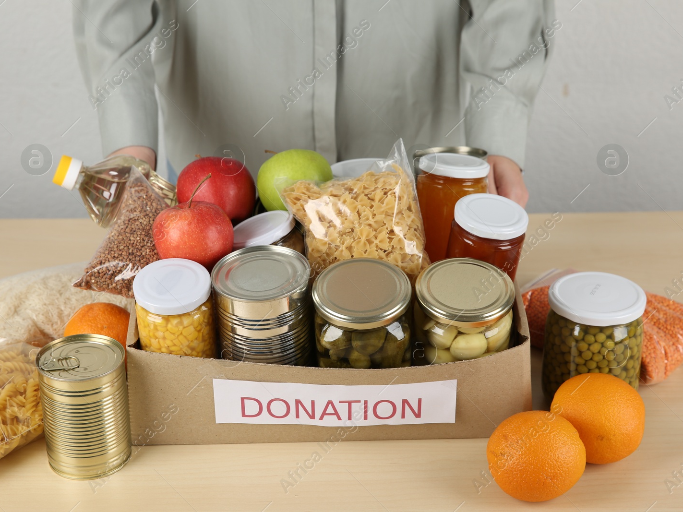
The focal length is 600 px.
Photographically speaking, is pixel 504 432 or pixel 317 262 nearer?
pixel 504 432

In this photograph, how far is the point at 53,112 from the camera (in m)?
1.90

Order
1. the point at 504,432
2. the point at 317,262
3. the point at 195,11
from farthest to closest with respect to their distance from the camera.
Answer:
1. the point at 195,11
2. the point at 317,262
3. the point at 504,432

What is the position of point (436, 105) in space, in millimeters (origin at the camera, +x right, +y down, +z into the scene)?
(204, -323, 1301)

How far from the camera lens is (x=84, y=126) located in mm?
1938

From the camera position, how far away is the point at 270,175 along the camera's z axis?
2.83ft

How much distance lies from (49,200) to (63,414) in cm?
164

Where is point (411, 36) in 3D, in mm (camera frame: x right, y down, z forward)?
(135, -428, 1179)

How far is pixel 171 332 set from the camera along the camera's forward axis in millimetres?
665

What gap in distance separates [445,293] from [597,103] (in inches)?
61.8

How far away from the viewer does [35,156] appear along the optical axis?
1.88m

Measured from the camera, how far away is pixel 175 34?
1.18 metres

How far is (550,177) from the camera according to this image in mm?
2089

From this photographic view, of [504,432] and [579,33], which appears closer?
[504,432]

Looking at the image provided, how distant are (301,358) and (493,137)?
605mm

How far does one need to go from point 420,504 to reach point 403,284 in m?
0.24

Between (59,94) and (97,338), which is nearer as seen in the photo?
(97,338)

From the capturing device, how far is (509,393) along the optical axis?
715 millimetres

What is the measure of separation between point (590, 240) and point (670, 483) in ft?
1.98

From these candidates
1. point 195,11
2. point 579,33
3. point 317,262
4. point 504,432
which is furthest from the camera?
point 579,33

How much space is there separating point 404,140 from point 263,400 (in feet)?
2.56

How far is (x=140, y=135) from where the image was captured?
1065 millimetres

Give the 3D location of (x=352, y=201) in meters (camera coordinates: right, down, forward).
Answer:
(0.01, -0.07, 0.78)
